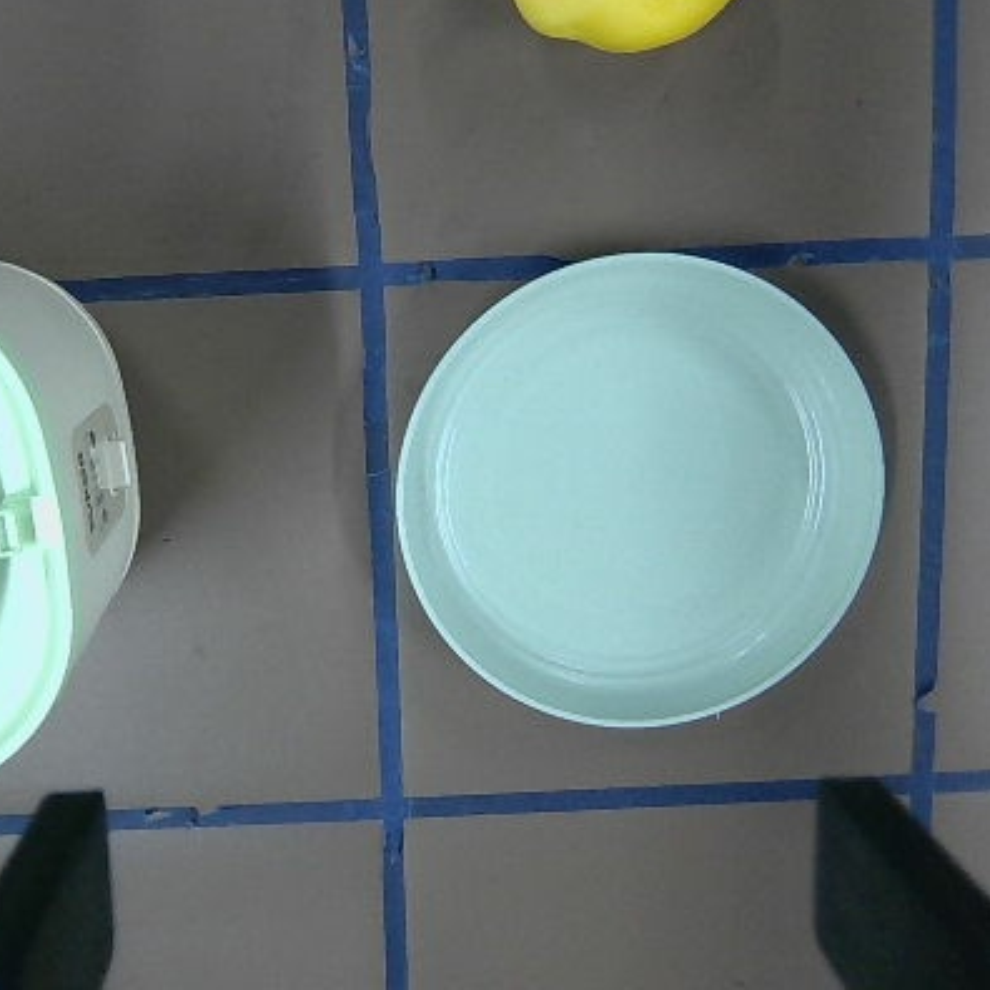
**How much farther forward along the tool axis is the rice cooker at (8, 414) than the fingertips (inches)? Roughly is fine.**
Approx. 7in

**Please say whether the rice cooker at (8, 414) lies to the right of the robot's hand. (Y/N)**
N

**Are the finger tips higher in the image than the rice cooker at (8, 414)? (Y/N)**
N

